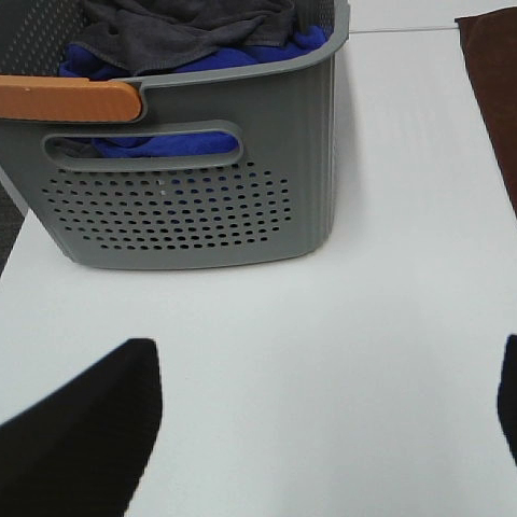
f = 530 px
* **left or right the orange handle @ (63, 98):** Left
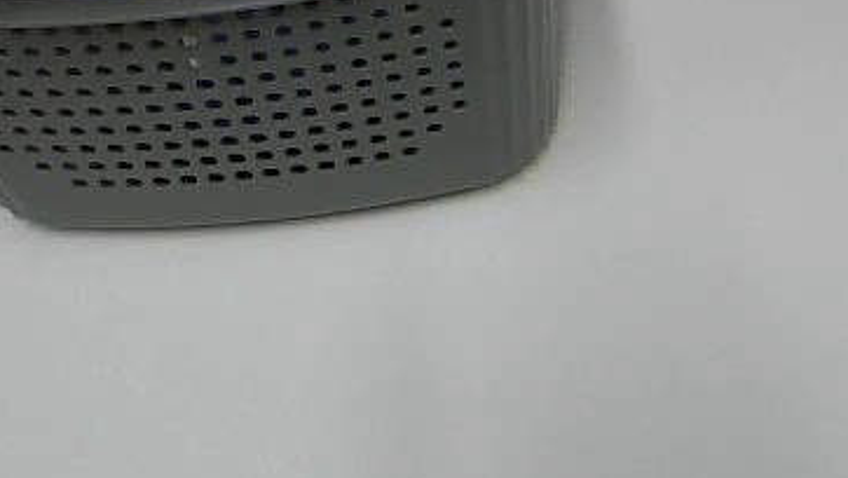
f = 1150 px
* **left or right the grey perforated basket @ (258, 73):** Left
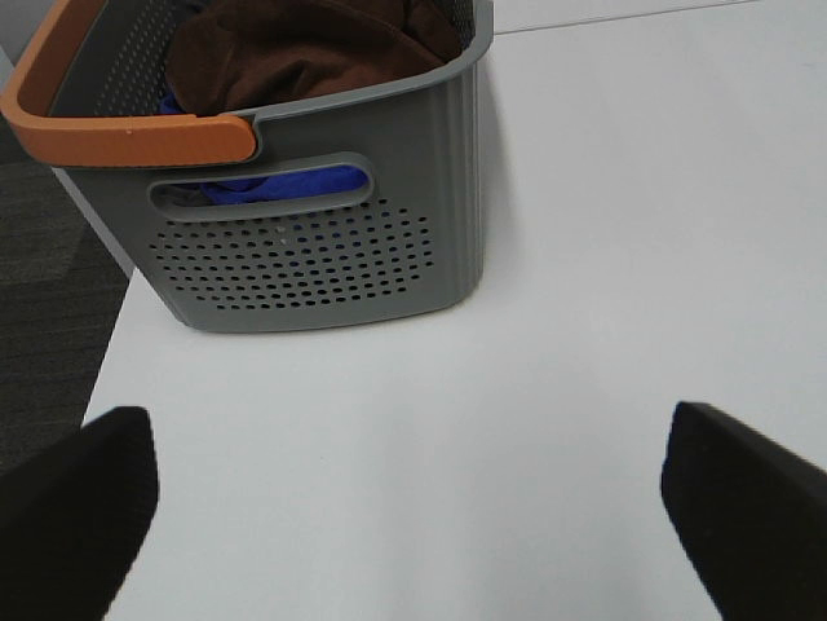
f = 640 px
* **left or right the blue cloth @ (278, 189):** Left
